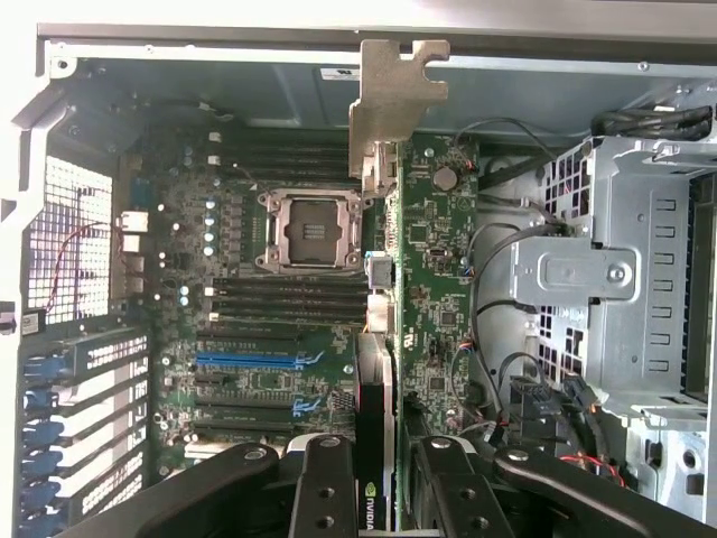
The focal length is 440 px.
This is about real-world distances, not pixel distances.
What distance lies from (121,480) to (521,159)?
43.9cm

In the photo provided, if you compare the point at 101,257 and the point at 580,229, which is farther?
the point at 101,257

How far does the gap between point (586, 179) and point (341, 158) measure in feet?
0.65

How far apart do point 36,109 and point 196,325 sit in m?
0.20

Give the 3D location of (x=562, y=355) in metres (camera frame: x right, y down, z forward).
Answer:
(0.163, 0.065, 0.348)

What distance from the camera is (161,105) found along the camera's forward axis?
0.35m

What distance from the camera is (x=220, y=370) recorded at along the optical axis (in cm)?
39.5

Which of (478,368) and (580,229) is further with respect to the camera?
(478,368)

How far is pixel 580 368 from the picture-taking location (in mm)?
319

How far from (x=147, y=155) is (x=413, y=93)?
13.49 inches

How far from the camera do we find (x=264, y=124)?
1.280 ft

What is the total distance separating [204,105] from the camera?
0.35 m

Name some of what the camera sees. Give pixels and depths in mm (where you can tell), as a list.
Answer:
- drive cage (611, 293): 309 mm
- gpu (381, 336)
- empty CPU socket (310, 231): 391 mm

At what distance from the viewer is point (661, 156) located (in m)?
0.28

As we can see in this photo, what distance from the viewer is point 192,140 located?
392 mm

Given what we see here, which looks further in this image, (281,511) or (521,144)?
(521,144)

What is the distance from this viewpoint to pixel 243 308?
0.39 m

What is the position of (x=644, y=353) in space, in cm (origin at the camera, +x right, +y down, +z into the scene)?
(20.3, 5.6, 30.8)
